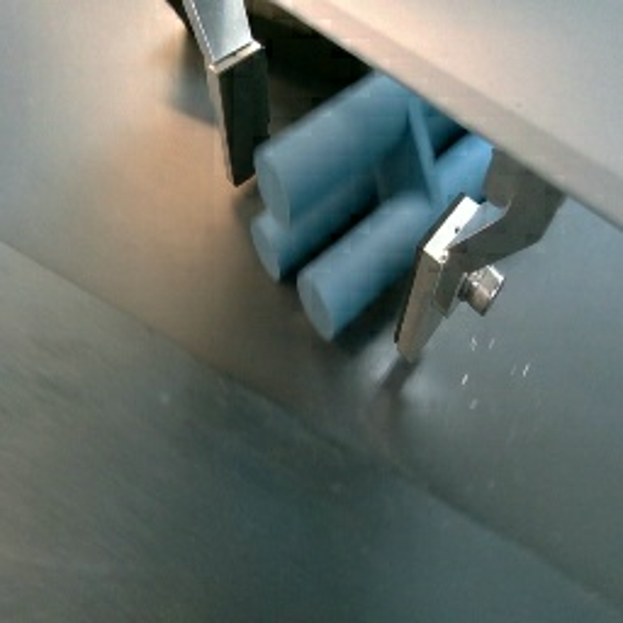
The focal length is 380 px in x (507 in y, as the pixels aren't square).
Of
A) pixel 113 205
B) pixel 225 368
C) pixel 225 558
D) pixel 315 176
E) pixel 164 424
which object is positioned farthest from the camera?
pixel 113 205

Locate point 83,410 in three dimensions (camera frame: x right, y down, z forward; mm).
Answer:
(-50, 17, 86)

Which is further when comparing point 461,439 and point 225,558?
point 461,439

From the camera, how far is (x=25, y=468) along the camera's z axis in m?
0.07

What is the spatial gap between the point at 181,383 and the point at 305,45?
155 mm

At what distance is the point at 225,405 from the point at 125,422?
28 millimetres

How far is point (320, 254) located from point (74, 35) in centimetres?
18.7

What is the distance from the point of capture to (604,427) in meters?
0.13

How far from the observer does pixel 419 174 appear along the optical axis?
0.421 ft

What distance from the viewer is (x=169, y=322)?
0.468 feet

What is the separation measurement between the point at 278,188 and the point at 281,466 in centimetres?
5.9

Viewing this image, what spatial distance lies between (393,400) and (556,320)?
74mm

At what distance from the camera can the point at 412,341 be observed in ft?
0.41

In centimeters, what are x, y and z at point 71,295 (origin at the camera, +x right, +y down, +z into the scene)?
(-7.8, -0.4, 12.7)

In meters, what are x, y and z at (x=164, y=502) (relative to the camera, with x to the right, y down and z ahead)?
(-0.027, 0.028, 0.074)

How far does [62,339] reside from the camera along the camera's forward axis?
0.345 ft

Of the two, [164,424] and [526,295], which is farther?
[526,295]

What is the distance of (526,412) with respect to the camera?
133 millimetres

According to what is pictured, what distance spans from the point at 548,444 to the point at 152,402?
0.13 m

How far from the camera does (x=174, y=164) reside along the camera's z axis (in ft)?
0.58

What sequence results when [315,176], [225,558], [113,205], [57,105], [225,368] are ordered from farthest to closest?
[57,105]
[113,205]
[225,368]
[315,176]
[225,558]

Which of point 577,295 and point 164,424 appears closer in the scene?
point 164,424

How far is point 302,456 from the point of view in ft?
0.33
